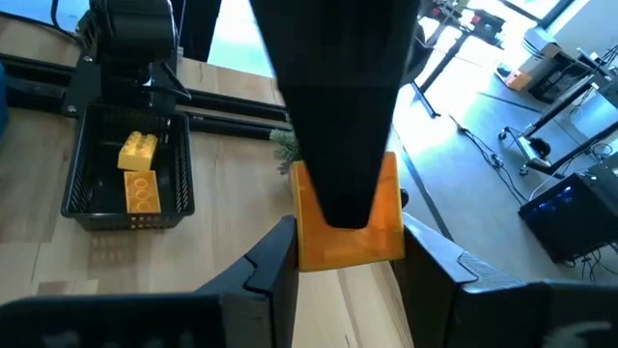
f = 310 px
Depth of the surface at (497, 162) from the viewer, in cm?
I'd say 286.0 centimetres.
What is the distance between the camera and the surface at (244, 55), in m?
About 2.228 metres.
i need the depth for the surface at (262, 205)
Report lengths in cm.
Approximately 43.8 centimetres.
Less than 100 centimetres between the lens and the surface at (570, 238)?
No
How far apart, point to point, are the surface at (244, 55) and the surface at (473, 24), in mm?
The distance is about 2317 millimetres.
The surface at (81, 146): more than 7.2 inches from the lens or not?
Yes
